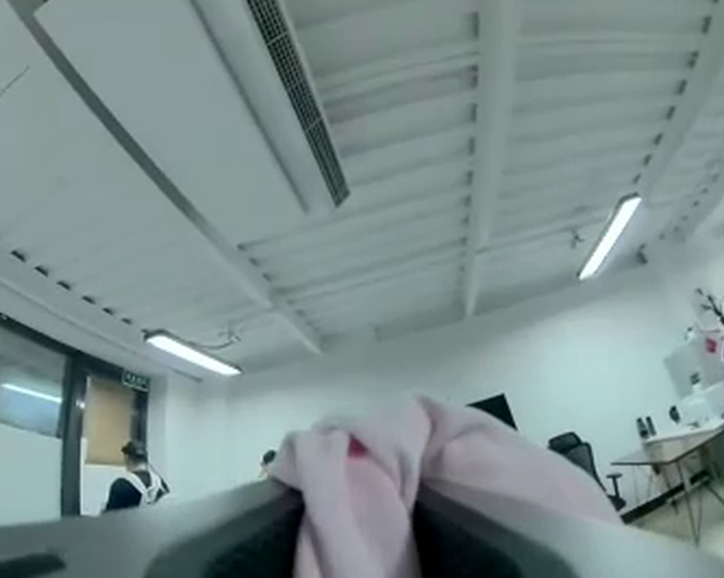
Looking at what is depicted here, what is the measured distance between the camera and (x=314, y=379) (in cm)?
388.0

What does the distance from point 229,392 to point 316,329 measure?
1.52 metres

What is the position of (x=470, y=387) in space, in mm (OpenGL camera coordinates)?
(1199, -1094, -3447)

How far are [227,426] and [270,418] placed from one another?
0.61 meters

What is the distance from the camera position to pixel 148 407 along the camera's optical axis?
10.736 feet

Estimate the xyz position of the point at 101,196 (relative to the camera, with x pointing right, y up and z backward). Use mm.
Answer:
(-1568, 559, -1656)

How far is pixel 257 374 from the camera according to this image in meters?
4.05

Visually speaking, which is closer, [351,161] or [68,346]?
[351,161]

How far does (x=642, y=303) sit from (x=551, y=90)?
3188 mm

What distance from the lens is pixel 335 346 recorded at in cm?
400.2

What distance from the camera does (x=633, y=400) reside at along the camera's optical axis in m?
2.90

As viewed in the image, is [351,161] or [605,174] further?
[605,174]

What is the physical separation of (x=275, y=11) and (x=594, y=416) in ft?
13.66

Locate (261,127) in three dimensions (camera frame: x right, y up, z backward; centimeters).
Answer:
(-42.8, 69.2, -130.1)

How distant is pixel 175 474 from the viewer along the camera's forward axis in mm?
2977

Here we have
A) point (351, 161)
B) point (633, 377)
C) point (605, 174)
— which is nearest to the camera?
point (351, 161)

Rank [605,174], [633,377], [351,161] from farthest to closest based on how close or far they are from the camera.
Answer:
[633,377] > [605,174] > [351,161]

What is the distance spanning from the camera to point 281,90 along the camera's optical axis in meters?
1.11

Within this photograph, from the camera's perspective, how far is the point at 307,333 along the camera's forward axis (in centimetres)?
347.0

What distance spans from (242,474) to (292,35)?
4179 mm

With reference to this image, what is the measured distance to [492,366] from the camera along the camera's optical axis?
3.49 metres

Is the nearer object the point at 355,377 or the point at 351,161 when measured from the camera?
the point at 351,161

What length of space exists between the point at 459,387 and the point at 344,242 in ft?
6.96
